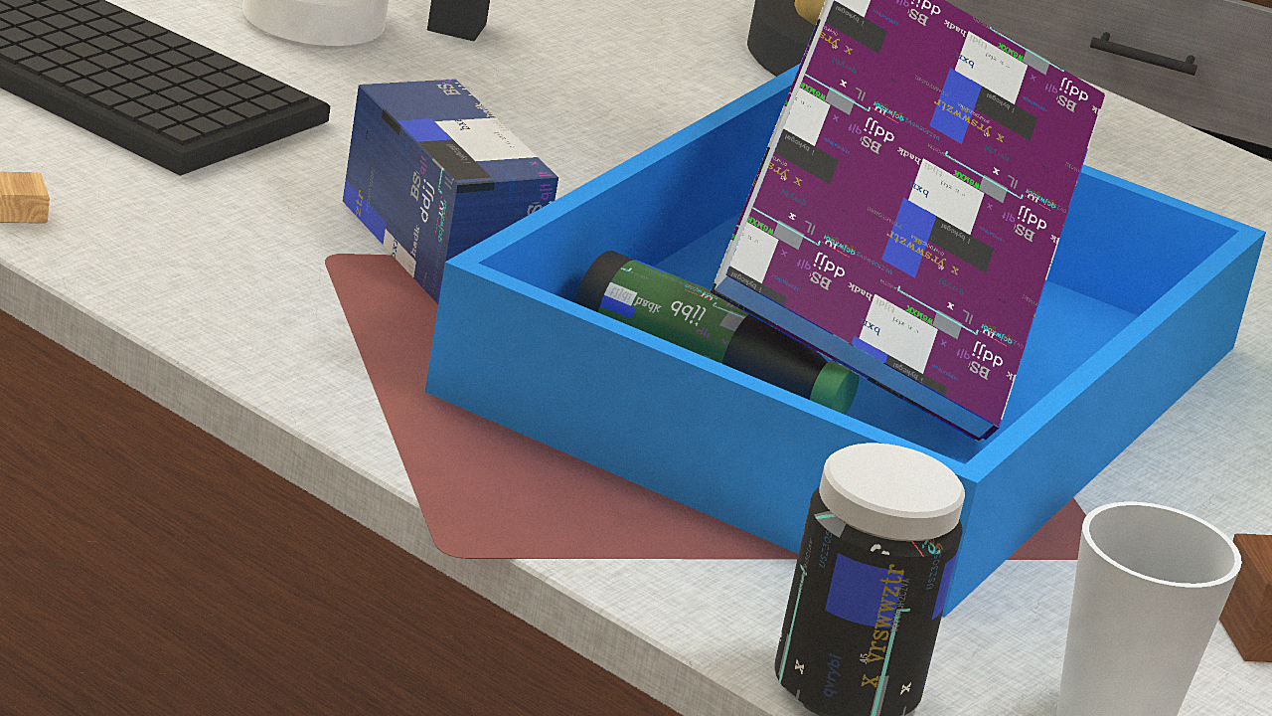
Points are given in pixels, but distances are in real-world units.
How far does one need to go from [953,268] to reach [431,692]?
1203mm

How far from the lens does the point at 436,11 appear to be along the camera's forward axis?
2119 millimetres

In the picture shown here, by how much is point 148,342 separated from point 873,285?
0.374 m

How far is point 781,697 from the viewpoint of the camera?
4.904 feet

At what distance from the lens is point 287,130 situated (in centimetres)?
193.9

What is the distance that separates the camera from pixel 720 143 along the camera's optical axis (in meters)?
1.885

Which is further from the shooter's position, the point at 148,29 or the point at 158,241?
the point at 148,29

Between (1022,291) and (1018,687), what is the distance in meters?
0.283

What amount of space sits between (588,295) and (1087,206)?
336mm

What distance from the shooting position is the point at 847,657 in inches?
57.59

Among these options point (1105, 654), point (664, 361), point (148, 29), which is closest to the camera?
point (1105, 654)

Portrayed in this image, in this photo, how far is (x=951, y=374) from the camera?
1701 mm

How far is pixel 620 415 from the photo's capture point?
64.45 inches

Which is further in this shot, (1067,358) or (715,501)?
(1067,358)

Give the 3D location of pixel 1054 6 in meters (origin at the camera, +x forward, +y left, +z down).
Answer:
(3.402, -0.432, -0.363)

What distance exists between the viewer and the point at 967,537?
1.565m

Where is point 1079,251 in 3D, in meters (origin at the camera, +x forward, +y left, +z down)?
(1.919, -0.258, -0.062)
